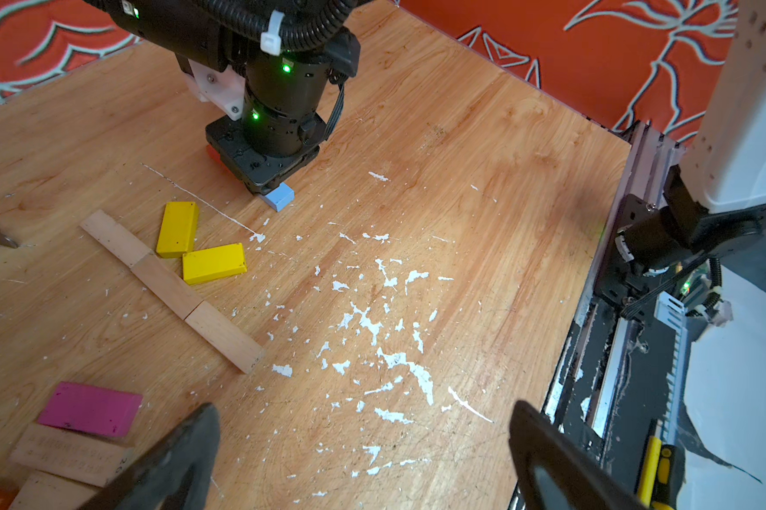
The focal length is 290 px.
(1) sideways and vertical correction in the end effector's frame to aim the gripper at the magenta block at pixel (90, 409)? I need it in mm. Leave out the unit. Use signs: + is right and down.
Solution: [-220, 123]
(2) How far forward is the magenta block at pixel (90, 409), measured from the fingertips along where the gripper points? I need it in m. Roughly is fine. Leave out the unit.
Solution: 0.09
